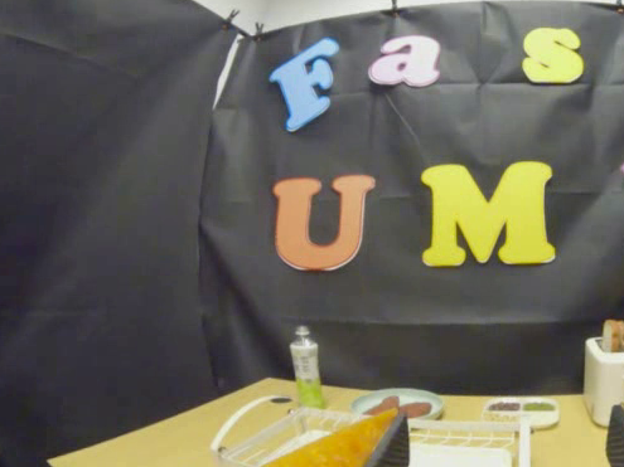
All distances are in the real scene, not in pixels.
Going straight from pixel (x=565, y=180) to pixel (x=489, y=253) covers 0.300 metres.
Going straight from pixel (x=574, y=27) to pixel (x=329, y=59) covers 0.795 metres.
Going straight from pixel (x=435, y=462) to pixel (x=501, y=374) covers 0.479 metres.
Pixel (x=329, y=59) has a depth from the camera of 1.250 metres.
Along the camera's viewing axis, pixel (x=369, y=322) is 1.050 metres out.
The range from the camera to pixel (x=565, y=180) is 0.881 metres.
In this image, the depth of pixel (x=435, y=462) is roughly 0.506 metres.
